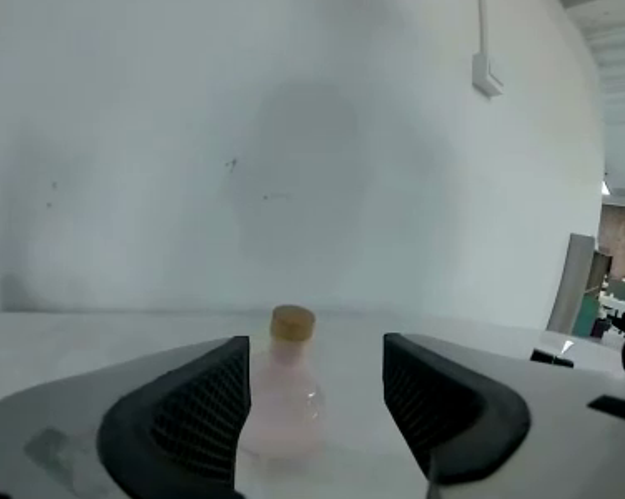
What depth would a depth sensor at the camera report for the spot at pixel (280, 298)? roughly 15.4 inches
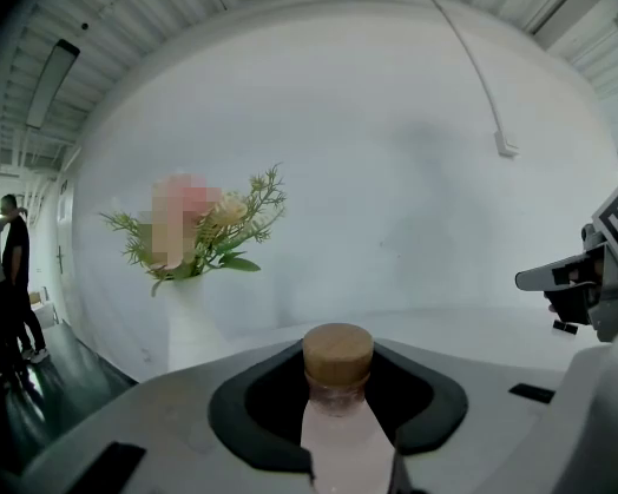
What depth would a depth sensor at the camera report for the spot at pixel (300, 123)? roughly 20.3 inches
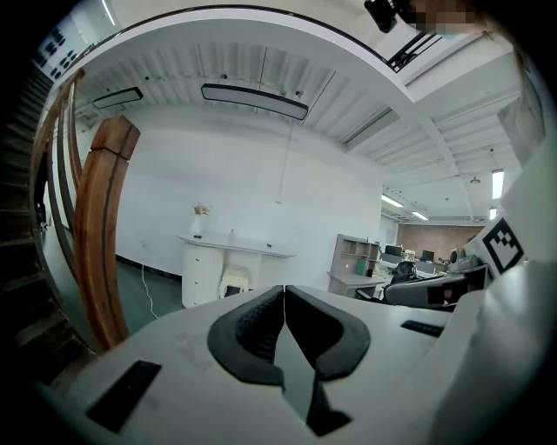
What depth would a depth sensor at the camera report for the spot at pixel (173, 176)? roughly 54.4 inches
